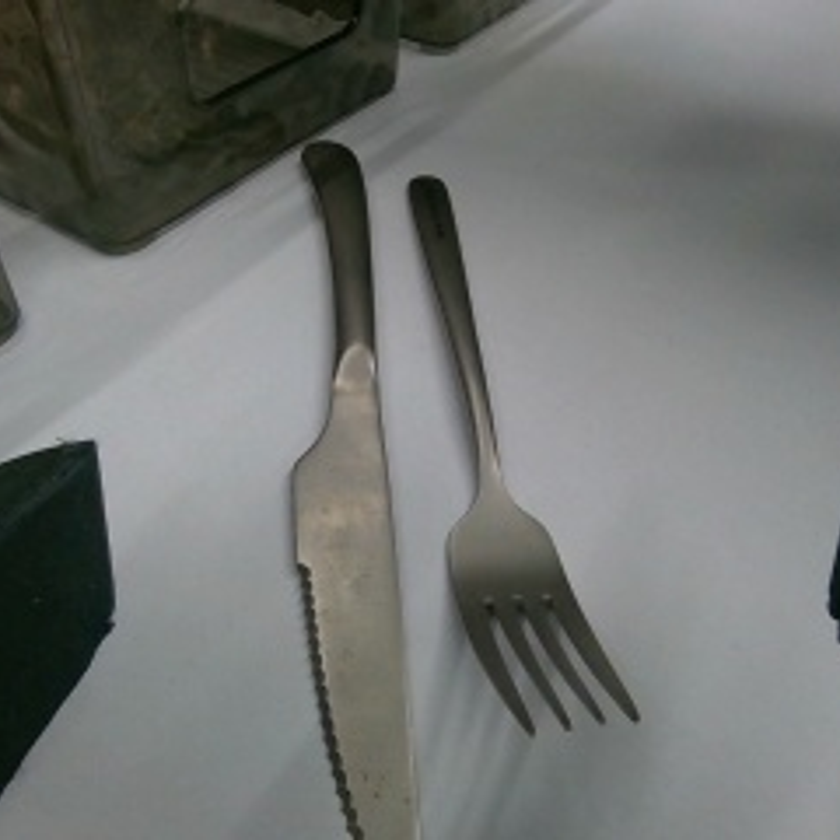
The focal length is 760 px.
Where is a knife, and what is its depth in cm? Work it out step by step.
Location: (344, 498)
Opposite edges: (295, 497), (386, 489)
Size in the image = √((386 - 295)² + (497 - 489)²) = 91 px
Actual size ≈ 2.0 cm
Depth = focal length × actual size / size in the image = 760 × 2.0 / 91 = 16.7 cm
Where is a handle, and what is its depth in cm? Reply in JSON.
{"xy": [435, 225], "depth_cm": 23.6}
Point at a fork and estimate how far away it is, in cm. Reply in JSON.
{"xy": [512, 589], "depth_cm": 15.3}
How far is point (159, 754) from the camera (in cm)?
12.9
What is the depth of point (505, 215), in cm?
24.9
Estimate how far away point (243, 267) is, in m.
0.22
